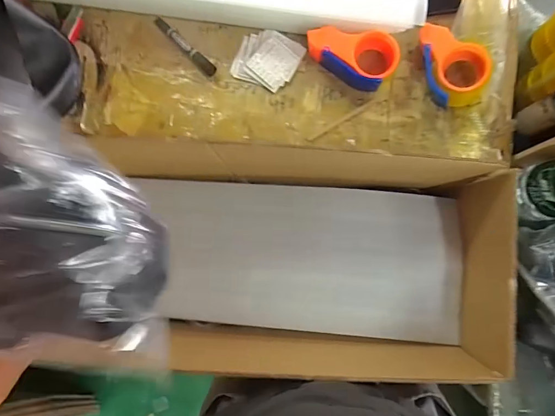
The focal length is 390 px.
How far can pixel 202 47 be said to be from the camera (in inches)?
27.51

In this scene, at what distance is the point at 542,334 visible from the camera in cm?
61.3

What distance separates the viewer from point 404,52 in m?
0.672

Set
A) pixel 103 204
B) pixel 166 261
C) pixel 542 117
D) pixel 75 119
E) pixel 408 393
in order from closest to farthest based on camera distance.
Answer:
pixel 103 204
pixel 166 261
pixel 408 393
pixel 542 117
pixel 75 119

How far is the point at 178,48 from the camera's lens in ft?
2.288

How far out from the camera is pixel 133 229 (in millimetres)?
343

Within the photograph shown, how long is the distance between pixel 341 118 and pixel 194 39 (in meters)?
0.299

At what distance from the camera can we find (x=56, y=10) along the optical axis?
70.7cm

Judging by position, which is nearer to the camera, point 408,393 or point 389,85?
point 408,393

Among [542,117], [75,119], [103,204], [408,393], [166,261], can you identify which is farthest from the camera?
[75,119]

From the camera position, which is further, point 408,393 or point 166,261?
point 408,393

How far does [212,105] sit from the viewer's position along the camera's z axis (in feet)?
2.274

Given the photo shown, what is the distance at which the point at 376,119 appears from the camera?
26.49 inches

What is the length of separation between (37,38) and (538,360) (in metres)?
1.047

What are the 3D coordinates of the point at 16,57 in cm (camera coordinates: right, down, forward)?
(-42.5, -24.5, 65.1)

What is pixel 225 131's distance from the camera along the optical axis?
2.250 feet

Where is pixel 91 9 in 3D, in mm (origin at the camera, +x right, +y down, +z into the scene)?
(-329, -353, 701)

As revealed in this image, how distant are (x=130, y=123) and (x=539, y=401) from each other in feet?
2.933

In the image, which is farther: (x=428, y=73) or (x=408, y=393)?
(x=428, y=73)

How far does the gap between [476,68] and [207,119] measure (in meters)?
0.461

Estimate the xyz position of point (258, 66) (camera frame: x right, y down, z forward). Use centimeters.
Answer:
(-3.3, -25.0, 68.2)

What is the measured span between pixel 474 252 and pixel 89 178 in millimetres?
565

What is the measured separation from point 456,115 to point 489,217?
191 millimetres
